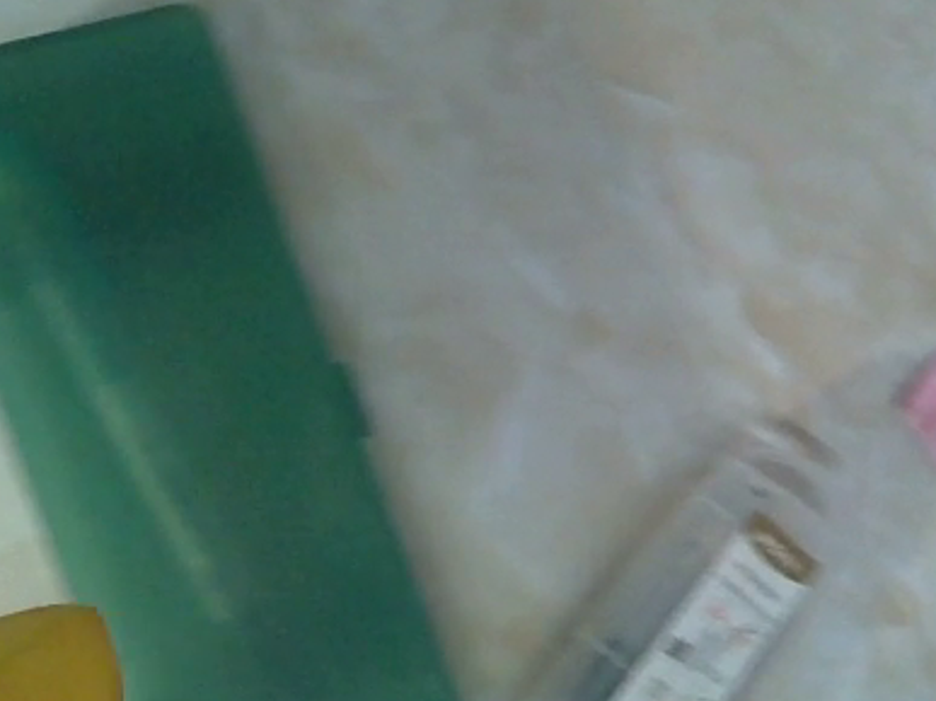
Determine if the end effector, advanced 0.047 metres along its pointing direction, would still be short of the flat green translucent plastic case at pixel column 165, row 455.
Yes
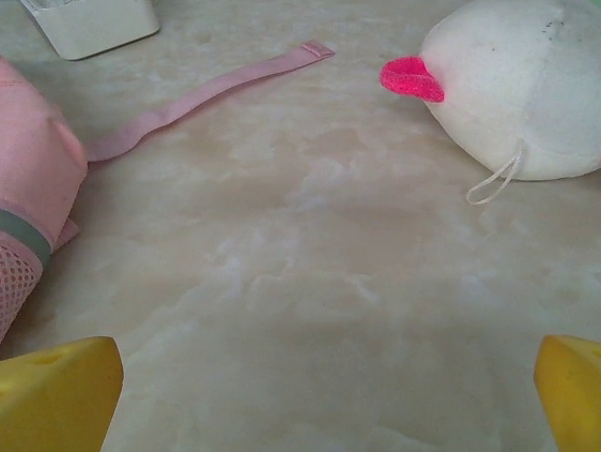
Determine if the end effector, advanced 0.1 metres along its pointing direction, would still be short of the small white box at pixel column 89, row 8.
Yes
